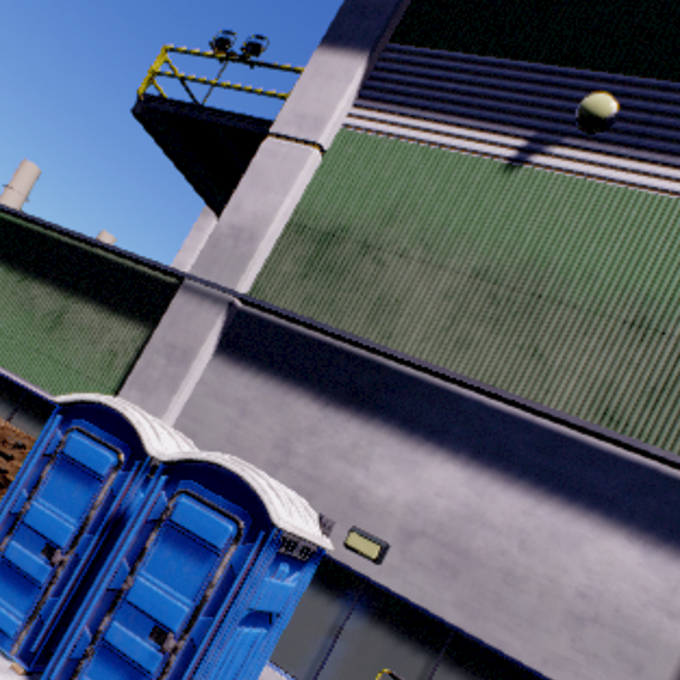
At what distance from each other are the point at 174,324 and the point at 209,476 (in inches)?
153

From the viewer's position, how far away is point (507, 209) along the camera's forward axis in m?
9.29

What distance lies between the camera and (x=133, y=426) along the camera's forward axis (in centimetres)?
733

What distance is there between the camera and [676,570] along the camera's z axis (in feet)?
22.4

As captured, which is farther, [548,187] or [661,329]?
[548,187]

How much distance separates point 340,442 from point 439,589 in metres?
2.20

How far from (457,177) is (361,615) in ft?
19.1

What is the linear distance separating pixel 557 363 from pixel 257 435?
381 centimetres

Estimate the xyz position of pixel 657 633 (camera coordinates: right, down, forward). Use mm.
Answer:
(3117, 2896, 6612)

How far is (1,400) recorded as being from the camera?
11087mm

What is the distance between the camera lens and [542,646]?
6867 millimetres

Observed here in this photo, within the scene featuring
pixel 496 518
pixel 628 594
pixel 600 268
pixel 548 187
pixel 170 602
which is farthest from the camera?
pixel 548 187

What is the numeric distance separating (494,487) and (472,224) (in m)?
3.48

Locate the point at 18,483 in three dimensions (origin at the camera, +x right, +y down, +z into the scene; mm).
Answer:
(-3615, 1621, 7477)

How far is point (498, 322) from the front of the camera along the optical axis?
8640mm

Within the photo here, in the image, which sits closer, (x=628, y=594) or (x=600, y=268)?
(x=628, y=594)

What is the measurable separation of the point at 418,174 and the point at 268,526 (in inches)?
222

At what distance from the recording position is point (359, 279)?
958 cm

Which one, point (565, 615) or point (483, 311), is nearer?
point (565, 615)

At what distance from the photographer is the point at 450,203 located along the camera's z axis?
9.62 meters

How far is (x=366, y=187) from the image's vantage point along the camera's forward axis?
402 inches

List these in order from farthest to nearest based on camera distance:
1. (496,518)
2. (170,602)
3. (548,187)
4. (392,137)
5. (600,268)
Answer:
1. (392,137)
2. (548,187)
3. (600,268)
4. (496,518)
5. (170,602)

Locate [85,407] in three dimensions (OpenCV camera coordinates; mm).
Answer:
(-2893, 790, 7743)
